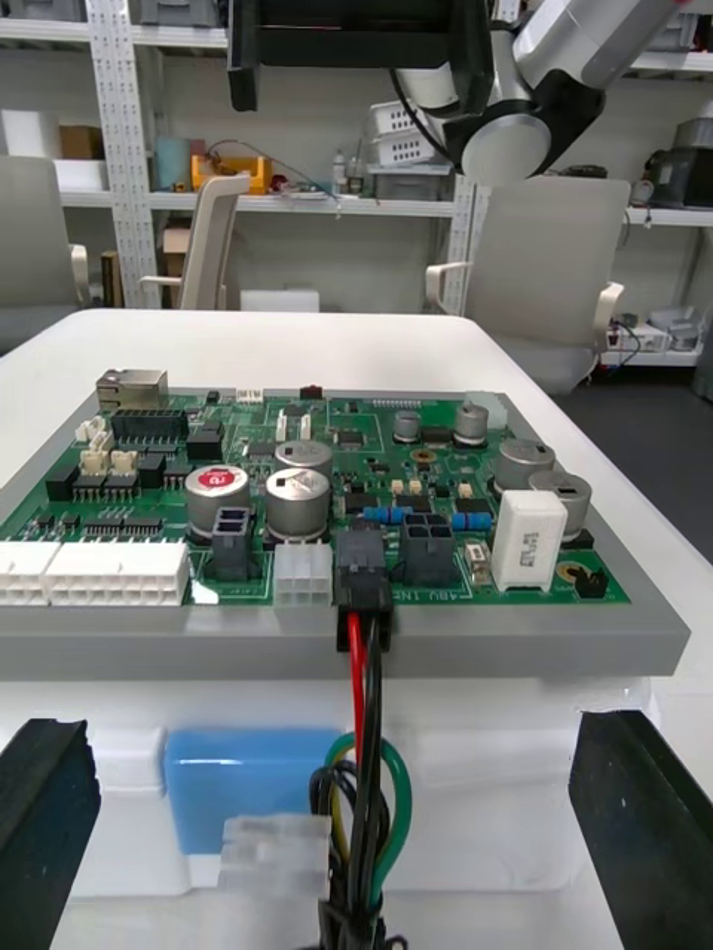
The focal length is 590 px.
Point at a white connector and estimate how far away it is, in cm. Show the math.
Position in the image: (122, 572)
Endpoints: (45, 573), (187, 575)
Size in the image = √((187 - 45)² + (575 - 573)²) = 142 px
True size ≈ 3.2 cm
Distance = focal length · true size / size in the image = 590 · 3.2 / 142 = 13.3 cm
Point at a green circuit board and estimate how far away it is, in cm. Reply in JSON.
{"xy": [363, 443], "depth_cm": 22.5}
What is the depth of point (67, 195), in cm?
248.7
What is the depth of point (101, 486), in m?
0.18
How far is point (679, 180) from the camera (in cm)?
275.4
